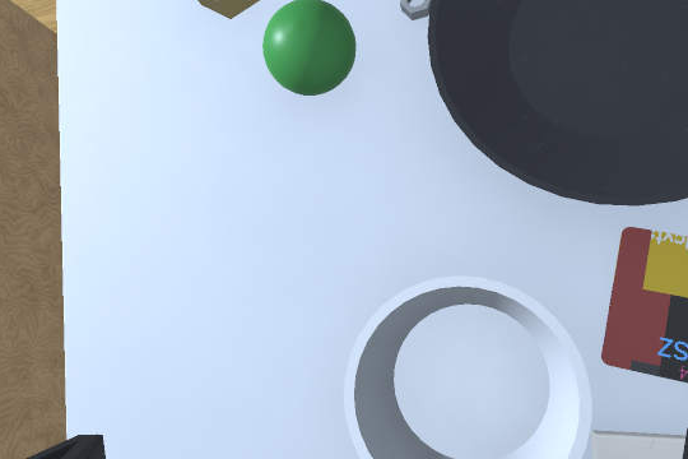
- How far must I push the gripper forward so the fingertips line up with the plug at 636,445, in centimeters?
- 8.8 centimeters
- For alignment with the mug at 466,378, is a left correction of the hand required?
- no
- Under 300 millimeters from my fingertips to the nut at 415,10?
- yes
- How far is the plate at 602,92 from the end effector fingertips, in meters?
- 0.190 meters
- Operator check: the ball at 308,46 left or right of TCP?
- left
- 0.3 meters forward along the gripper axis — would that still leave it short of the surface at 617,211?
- no
